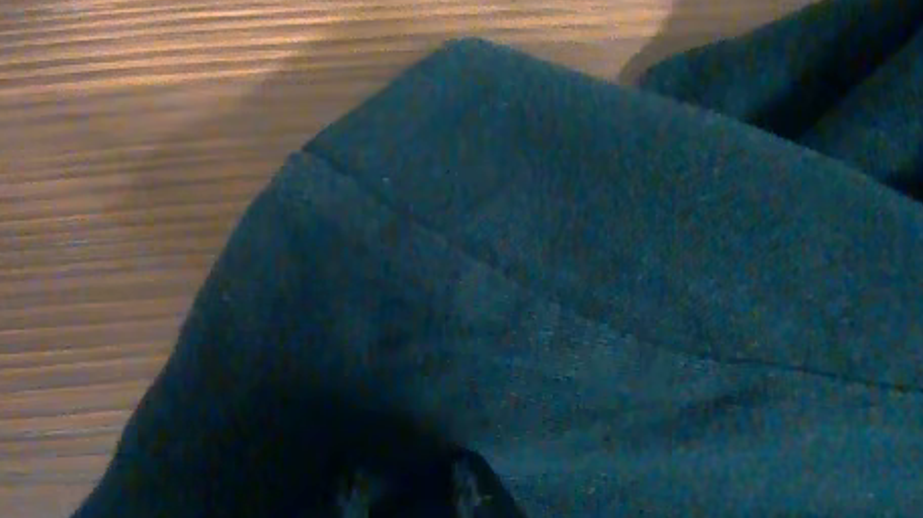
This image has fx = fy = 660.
Input: How far to the side of the end effector does the fabric near (681, 288) lie?
[1] right by 42 mm [2] left by 42 mm
Output: [1] right by 42 mm
Input: In the wrist-mounted camera's frame, is an up or a down shift needed to point at the fabric near (681, 288)?
[1] down [2] up
Output: [2] up
Input: How far does the hand need to go straight ahead to be even with the fabric near (681, 288)?
[1] 35 mm [2] 19 mm
Output: [2] 19 mm
